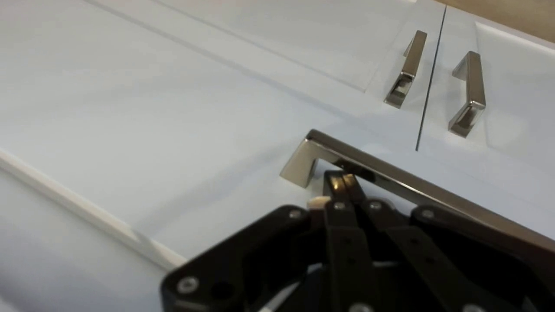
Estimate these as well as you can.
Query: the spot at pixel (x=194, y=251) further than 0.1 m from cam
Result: yes
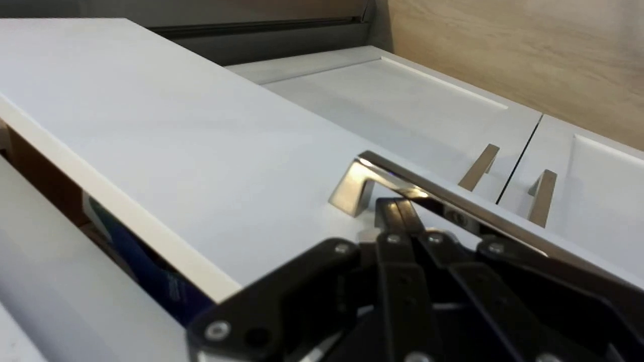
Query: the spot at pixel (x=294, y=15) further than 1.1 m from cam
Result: no
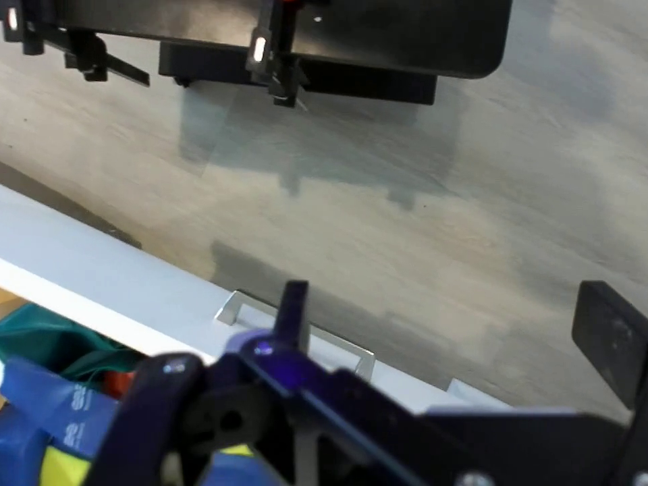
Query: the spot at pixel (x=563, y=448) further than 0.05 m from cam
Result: yes
